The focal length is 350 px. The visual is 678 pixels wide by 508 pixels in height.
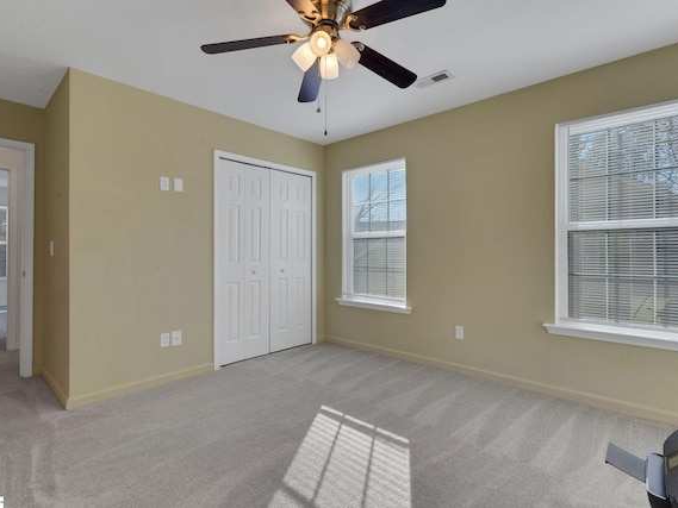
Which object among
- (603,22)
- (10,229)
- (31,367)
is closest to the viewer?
(603,22)

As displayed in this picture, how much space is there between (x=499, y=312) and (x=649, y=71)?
2.09 metres

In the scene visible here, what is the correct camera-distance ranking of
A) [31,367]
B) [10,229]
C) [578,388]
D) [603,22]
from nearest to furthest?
[603,22], [578,388], [31,367], [10,229]

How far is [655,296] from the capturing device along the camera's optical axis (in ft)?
8.11

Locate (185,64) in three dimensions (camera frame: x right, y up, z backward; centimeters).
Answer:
(-115, 142, -270)

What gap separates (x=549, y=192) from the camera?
2.86m

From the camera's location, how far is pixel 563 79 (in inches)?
109

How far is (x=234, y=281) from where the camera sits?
149 inches

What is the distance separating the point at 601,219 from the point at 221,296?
3468 mm

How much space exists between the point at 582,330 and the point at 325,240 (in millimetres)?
2991

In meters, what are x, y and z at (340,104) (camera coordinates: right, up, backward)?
(0.02, 1.42, -3.34)

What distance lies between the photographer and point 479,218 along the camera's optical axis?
327 cm

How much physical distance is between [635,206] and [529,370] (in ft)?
5.01

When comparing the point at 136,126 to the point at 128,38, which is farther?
the point at 136,126

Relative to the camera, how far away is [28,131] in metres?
3.42

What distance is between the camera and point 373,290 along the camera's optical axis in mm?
4281

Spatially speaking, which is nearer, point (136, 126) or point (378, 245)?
point (136, 126)

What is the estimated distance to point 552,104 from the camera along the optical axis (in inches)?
112

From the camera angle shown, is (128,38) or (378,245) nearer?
(128,38)

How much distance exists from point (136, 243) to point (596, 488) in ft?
11.7

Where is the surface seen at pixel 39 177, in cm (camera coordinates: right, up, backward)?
(-287, 73, -350)

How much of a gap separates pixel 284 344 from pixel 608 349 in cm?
319

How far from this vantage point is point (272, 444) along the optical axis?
2204 millimetres
